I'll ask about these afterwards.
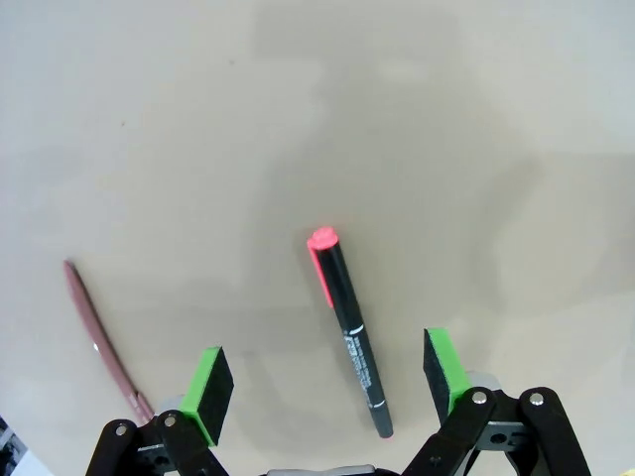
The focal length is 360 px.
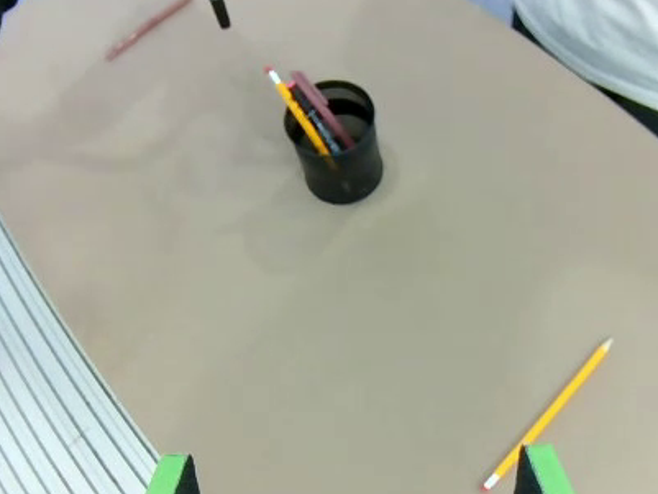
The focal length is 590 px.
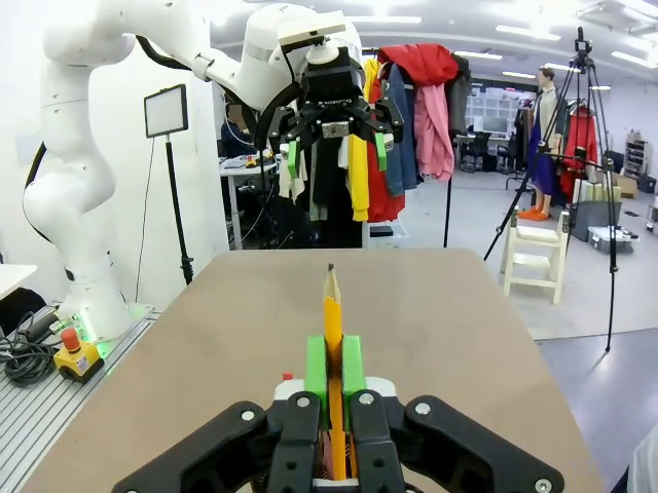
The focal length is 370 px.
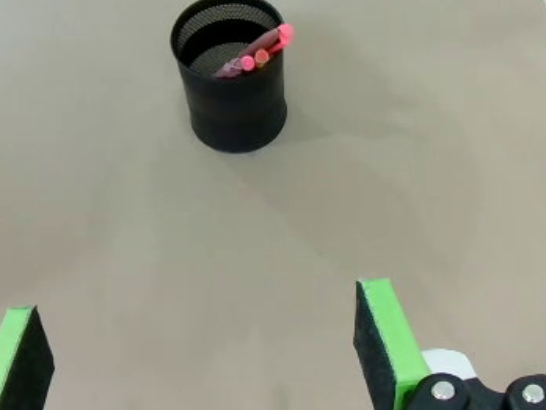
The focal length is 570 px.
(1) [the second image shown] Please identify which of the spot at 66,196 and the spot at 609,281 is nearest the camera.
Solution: The spot at 609,281.
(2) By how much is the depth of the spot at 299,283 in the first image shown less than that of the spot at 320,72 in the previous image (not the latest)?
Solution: 232 millimetres.
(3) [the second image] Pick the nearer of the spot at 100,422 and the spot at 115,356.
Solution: The spot at 115,356.
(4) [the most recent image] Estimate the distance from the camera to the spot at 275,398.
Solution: Approximately 380 millimetres.
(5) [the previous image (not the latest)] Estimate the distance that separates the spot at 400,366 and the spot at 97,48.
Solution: Approximately 738 millimetres.
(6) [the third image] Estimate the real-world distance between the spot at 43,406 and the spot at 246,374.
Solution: Approximately 477 millimetres.
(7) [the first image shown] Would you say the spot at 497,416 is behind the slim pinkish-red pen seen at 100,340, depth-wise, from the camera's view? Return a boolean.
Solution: False
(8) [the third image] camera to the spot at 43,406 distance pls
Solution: Approximately 530 millimetres.
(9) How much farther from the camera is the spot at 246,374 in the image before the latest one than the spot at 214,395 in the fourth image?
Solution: 78 millimetres.
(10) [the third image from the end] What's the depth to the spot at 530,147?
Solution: Approximately 596 millimetres.
